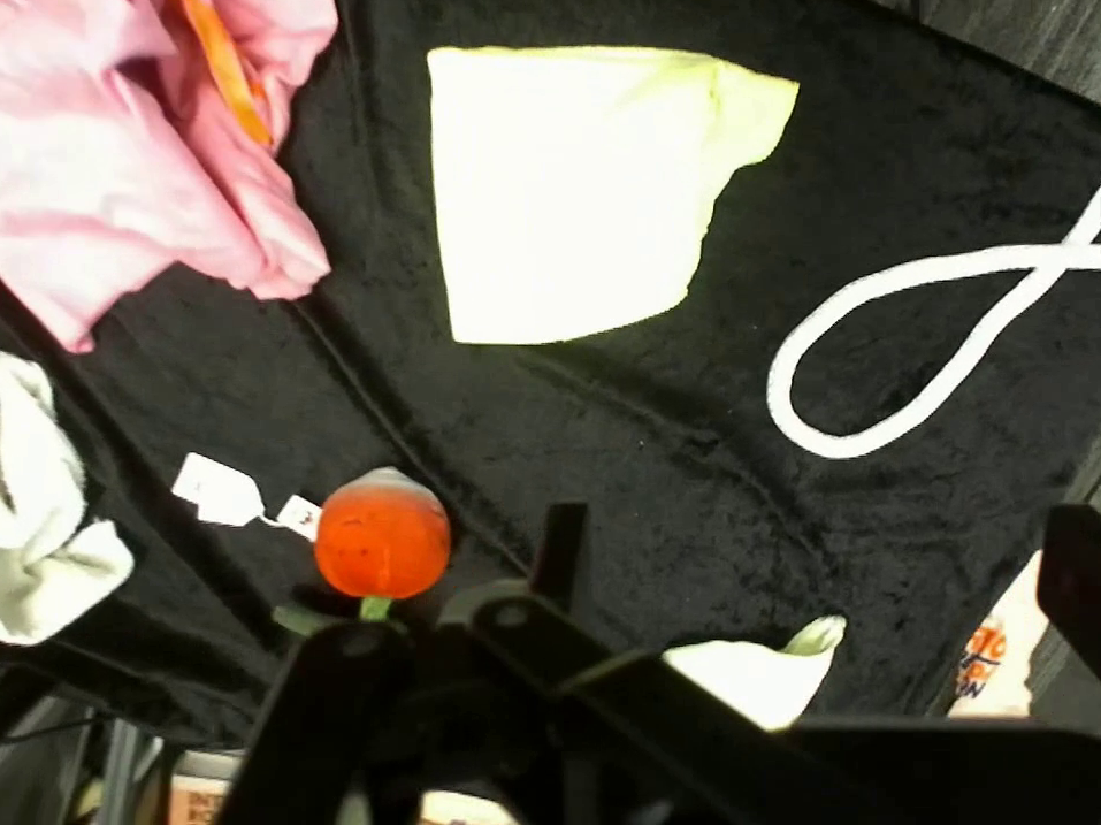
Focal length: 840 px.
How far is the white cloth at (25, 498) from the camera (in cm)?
49.1
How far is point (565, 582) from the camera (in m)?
0.127
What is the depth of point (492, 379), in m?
0.526
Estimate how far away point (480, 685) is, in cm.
11.1
